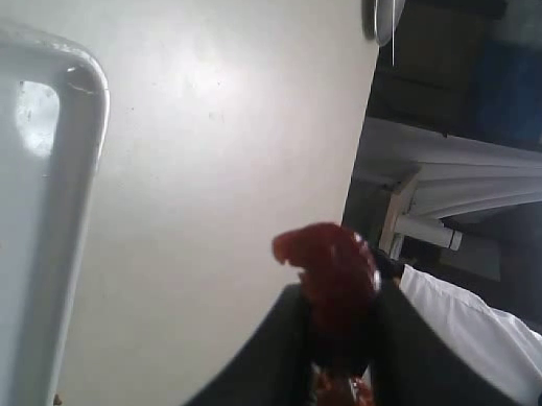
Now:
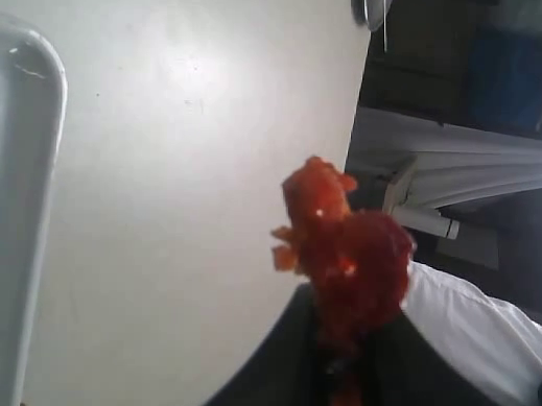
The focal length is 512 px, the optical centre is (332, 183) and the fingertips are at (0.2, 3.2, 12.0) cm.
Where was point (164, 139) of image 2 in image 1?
[188, 149]
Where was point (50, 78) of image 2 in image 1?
[96, 94]
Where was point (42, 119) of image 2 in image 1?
[87, 131]
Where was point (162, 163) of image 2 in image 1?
[185, 171]
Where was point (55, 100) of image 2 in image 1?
[99, 114]
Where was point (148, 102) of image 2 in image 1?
[176, 115]
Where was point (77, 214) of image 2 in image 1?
[111, 218]
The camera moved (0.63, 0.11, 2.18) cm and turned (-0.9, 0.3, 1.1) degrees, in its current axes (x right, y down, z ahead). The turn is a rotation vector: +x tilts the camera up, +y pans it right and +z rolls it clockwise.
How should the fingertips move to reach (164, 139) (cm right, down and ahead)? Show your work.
In image 1: (188, 149)
Lens distortion: small
With the camera's turn undone = (188, 149) rotated by (0.9, -0.3, -1.1) degrees = (184, 144)
Disparity in x = 184 − 164 = 20 px
Pixels from centre = 184 − 332 = -148 px
Depth = (focal length × move right − pixels from centre × move ahead) / disparity = (512 × 0.63 − (-148) × 2.18) / 20 = (322.56 − (-322.64)) / 20 = 645.2 / 20 = 32.3 cm
Right of the camera = (x − centre x) × depth / focal length = (164 − 332) × 32.3 / 512 = -10.6 cm
Down from the camera = (y − centre y) × depth / focal length = (139 − 183) × 32.3 / 512 = -2.8 cm
Offset = (right, down, depth) − fingertips = (-10.6, -2.8, 32.3) − (0.2, 3.2, 12.0) = (-10.8, -6.0, 20.3) cm
Between the fingers? no
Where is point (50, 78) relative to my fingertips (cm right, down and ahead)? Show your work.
In image 1: (96, 94)
Lens distortion: small
With the camera's turn undone = (96, 94) rotated by (0.9, -0.3, -1.1) degrees = (90, 90)
Disparity in x = 90 − 50 = 40 px
Pixels from centre = 90 − 332 = -242 px
Depth = (focal length × move right − pixels from centre × move ahead) / disparity = (512 × 0.63 − (-242) × 2.18) / 40 = (322.56 − (-527.56)) / 40 = 850.12 / 40 = 21.3 cm
Right of the camera = (x − centre x) × depth / focal length = (50 − 332) × 21.3 / 512 = -11.7 cm
Down from the camera = (y − centre y) × depth / focal length = (78 − 183) × 21.3 / 512 = -4.4 cm
Offset = (right, down, depth) − fingertips = (-11.7, -4.4, 21.3) − (0.2, 3.2, 12.0) = (-11.9, -7.6, 9.3) cm
Between the fingers? no
